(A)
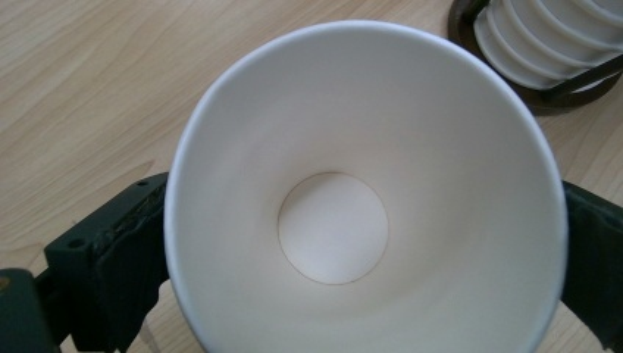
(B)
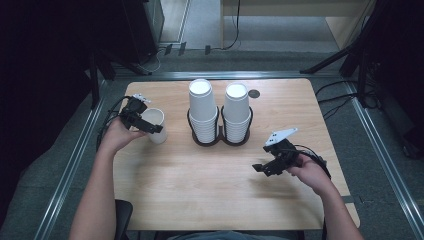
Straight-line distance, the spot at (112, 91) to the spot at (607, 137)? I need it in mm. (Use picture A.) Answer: 299
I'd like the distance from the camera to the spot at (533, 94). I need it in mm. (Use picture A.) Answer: 184
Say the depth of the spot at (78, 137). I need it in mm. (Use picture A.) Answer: 183
